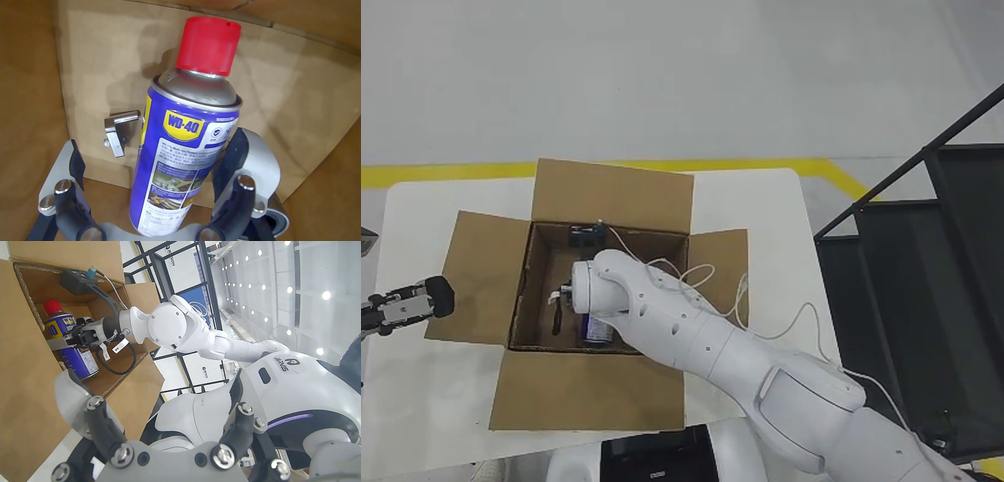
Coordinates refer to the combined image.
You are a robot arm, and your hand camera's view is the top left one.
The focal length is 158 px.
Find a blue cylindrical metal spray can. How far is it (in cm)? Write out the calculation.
Location: (183, 149)
Endpoints: (145, 105), (223, 146)
Apparent span = sqrt((223 - 145)^2 + (146 - 105)^2) = 88 px
Real span ≈ 5.6 cm
Distance = focal length * real span / apparent span = 158 * 5.6 / 88 = 10.1 cm
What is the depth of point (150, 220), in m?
0.138
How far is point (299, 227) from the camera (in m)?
0.161
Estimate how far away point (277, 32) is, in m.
0.108
